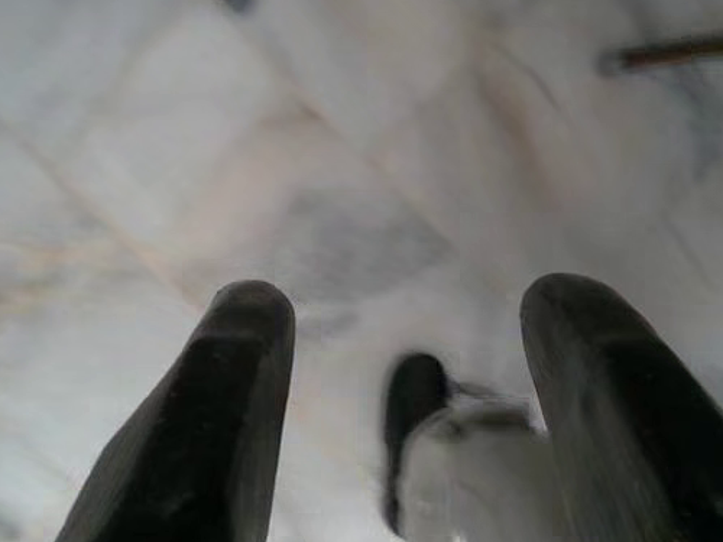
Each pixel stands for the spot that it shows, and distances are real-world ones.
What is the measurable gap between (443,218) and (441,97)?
0.453 ft

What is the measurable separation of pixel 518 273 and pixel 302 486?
1.087 feet

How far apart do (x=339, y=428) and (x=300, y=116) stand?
0.347m

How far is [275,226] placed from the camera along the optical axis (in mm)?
650

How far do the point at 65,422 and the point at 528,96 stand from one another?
2.053 feet

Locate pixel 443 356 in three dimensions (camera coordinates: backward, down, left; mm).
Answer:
(-642, 94, -90)

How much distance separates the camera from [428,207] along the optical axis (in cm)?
65.4

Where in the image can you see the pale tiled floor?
(195, 125)

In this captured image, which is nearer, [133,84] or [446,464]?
[446,464]

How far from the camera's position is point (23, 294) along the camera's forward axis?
2.087ft

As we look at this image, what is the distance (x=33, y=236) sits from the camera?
0.642m

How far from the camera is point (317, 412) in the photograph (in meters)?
0.637

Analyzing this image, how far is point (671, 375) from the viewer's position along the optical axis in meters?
0.070

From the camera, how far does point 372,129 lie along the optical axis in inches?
25.93

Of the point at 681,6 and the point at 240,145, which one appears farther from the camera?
the point at 681,6

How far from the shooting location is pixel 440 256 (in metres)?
0.651

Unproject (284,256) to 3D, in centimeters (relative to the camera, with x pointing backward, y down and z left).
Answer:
(-64.8, -1.5, 8.4)

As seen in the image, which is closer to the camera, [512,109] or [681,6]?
[512,109]
